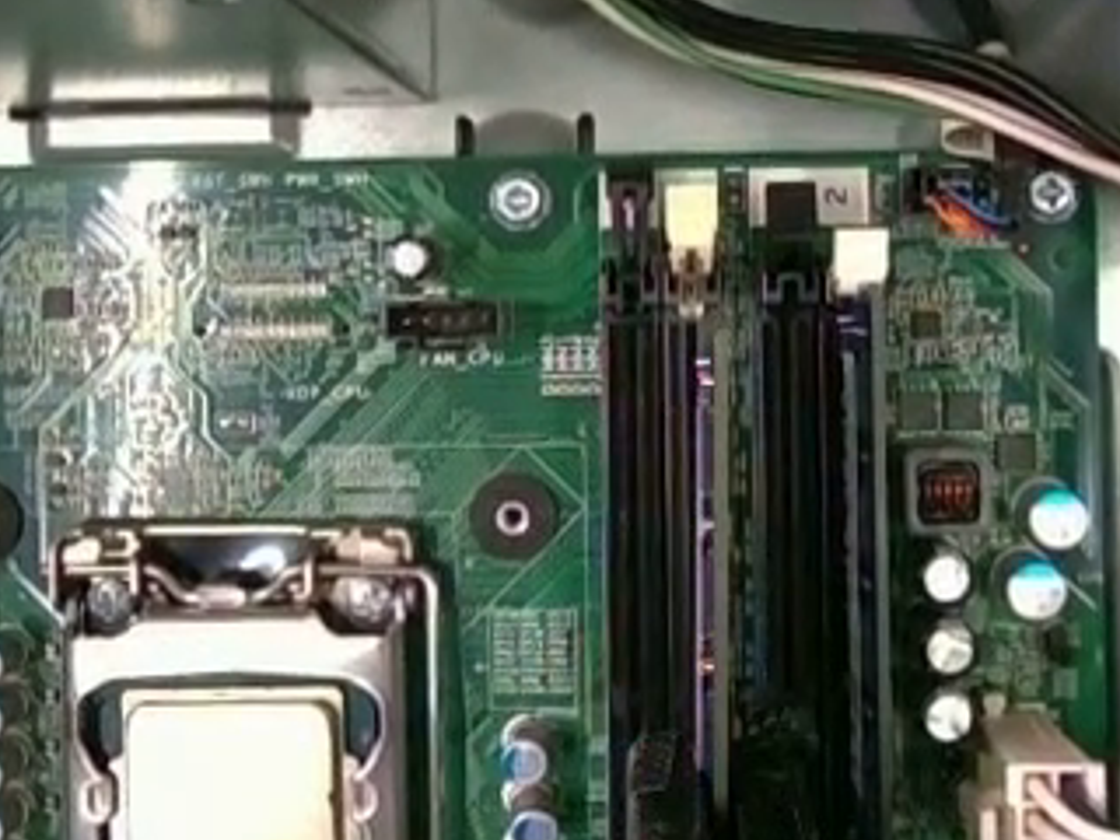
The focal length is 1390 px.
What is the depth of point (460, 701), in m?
0.189
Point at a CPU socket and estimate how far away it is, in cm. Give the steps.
Position in the image: (257, 764)
Edges: (67, 768), (441, 754)
Span in the image = √((441 - 67)² + (768 - 754)²) = 374 px
Real span ≈ 5.0 cm
Depth = focal length · real span / span in the image = 1390 · 5.0 / 374 = 18.6 cm
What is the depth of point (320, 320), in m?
0.191
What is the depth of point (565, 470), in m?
0.189
